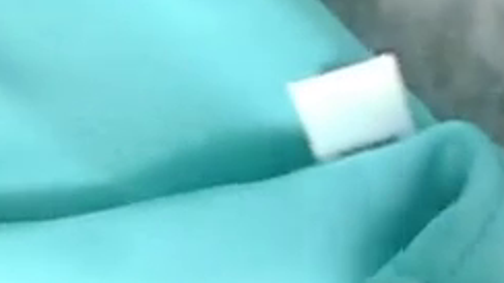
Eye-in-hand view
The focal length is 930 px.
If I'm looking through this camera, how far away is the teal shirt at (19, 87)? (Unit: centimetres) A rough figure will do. 13
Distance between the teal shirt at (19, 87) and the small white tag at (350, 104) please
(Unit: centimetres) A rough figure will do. 4
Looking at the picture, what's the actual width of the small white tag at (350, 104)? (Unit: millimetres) 15
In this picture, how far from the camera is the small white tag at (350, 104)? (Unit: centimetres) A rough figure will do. 13
